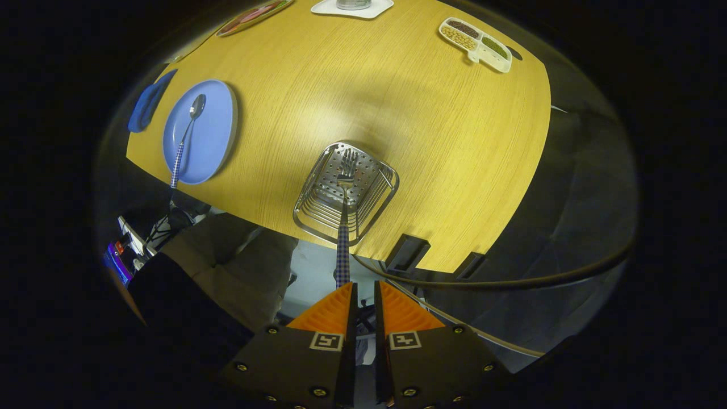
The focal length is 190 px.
Who's farther from the camera here, the yellow wooden table @ <426, 142> or the spot at <326, 99>?
Answer: My answer is the yellow wooden table @ <426, 142>.
Note to self: check how much farther the spot at <499, 130> is from the camera than the spot at <406, 315>.
Answer: By about 139 mm.
Along the viewing direction, how far away is the fork @ <345, 185>?
Answer: It's 254 mm away.
How far is the spot at <234, 317> from the fork @ <345, 185>?
Answer: Estimated: 379 mm.
How far from the camera would you say the spot at <329, 97> is?
Answer: Its depth is about 206 mm.
